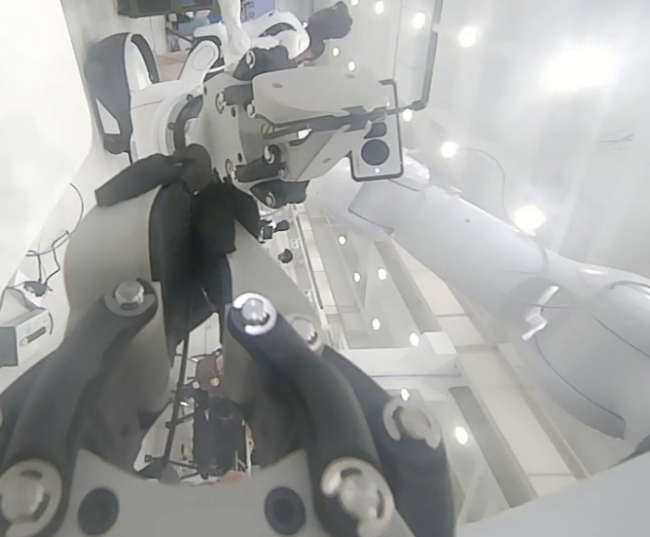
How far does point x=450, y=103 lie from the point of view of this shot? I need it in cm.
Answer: Somewhere near 555.0 cm.
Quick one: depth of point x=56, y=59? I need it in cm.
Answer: It's roughly 41.8 cm from the lens.
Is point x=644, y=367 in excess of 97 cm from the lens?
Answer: No.
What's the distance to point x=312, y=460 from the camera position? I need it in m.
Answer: Close to 0.073 m.
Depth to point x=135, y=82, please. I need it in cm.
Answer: Maybe 200.8 cm.
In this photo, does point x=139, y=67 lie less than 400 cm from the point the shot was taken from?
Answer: Yes.
